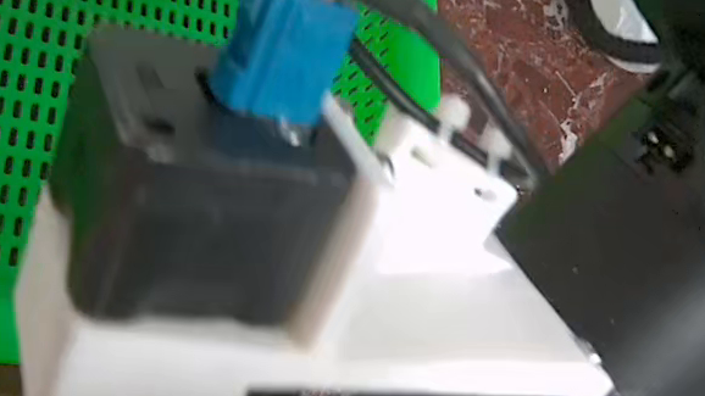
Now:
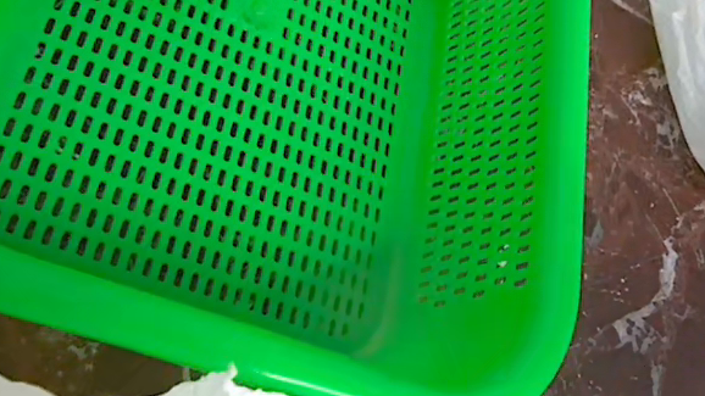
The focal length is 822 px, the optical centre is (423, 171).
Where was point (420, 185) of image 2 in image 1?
hidden
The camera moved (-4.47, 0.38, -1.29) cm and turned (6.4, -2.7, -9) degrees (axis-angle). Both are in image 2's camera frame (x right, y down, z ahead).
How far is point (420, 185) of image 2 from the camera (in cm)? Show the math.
In image 1: hidden, so can't triangulate
Depth by eye ≈ 42.1 cm
